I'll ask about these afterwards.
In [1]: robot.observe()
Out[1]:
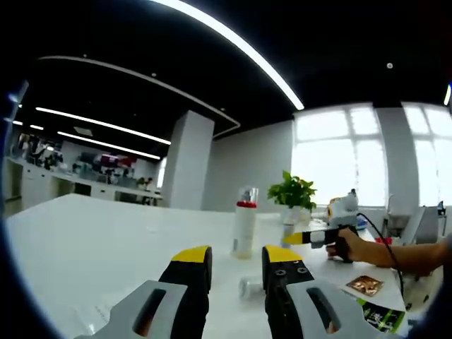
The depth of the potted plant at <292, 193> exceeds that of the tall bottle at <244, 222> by 2.1ft.
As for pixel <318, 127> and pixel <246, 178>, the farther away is pixel <246, 178>.
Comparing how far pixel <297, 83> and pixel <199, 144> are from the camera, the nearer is pixel <297, 83>.
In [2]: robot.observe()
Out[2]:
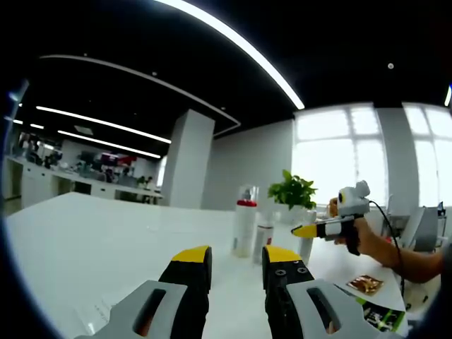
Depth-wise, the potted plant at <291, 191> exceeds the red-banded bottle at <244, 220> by 2.1ft.
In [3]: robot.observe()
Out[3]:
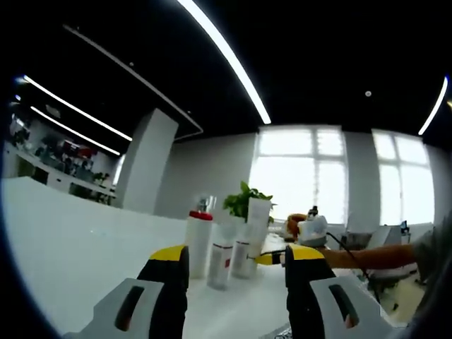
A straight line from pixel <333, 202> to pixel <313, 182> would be 1.6ft long.
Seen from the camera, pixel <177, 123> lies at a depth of 10.1ft.
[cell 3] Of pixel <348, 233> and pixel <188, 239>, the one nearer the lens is pixel <188, 239>.
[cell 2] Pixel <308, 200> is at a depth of 3.1ft.
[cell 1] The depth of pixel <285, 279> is 0.2ft.
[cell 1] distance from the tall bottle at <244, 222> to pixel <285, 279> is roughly 0.8ft
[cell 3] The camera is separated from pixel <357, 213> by 5.6ft.
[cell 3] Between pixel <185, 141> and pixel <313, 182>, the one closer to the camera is pixel <313, 182>.
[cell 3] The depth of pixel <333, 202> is 6.4ft.
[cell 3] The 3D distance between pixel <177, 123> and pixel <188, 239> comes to 11.0ft.
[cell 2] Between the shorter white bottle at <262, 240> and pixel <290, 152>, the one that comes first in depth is the shorter white bottle at <262, 240>.
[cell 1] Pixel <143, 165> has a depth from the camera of 13.2ft.
